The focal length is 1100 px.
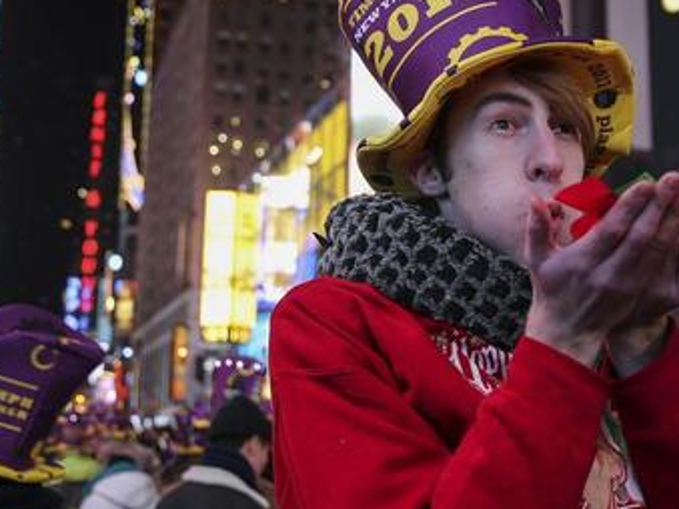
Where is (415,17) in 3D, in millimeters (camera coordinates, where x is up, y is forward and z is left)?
(381, 1751, -123)

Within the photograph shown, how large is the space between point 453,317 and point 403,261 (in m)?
0.11

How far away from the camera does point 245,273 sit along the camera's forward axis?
227 feet

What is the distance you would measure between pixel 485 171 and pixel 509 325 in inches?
9.6

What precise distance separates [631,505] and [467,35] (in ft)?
2.43

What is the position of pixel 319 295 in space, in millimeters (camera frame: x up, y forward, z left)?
(-60, 1632, 27)

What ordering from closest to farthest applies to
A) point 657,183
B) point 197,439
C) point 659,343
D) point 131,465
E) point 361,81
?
point 657,183 < point 659,343 < point 131,465 < point 197,439 < point 361,81

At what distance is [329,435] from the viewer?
4.78ft

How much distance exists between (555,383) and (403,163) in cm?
58

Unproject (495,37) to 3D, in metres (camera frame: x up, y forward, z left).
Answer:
(0.33, 1.66, -0.24)

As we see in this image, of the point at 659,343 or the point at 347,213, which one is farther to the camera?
the point at 347,213

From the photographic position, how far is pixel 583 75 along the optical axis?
1.80 metres

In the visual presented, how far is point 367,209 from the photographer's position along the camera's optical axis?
5.73ft

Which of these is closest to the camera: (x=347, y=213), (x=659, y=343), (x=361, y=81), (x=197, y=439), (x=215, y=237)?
(x=659, y=343)

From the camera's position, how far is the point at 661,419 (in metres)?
1.52

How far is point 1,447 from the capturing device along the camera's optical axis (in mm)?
3776

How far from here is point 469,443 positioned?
136cm

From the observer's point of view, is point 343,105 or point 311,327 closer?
point 311,327

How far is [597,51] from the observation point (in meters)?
1.74

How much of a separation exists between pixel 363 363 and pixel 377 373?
0.02m

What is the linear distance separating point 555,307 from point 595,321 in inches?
2.1

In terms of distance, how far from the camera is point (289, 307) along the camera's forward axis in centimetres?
162

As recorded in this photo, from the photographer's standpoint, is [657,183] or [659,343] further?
[659,343]
